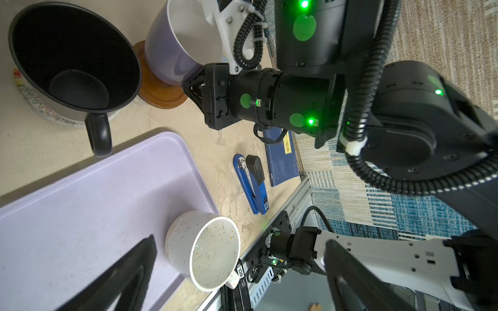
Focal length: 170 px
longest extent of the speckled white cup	4.5 inches.
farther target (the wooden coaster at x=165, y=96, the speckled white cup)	The wooden coaster.
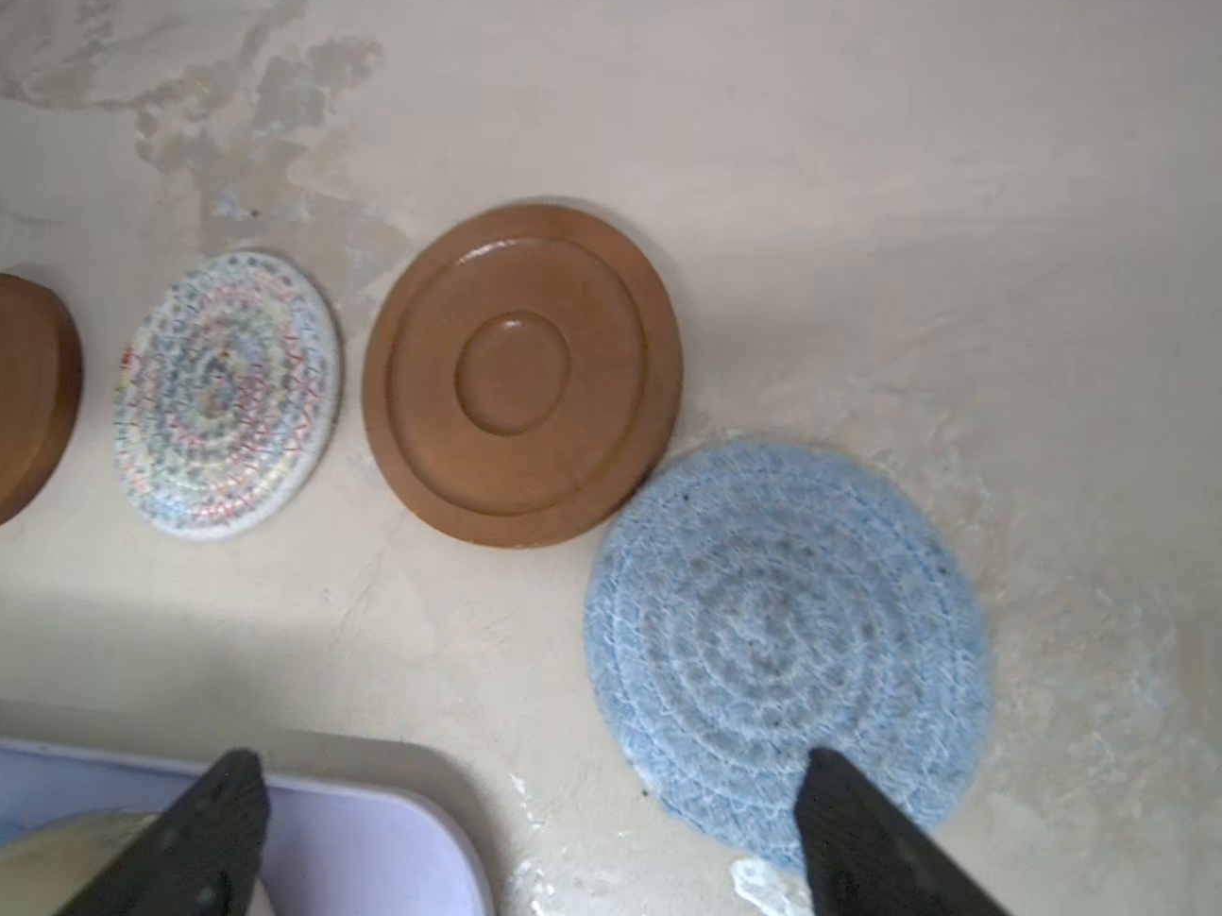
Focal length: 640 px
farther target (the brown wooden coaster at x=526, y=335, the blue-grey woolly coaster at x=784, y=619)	The brown wooden coaster.
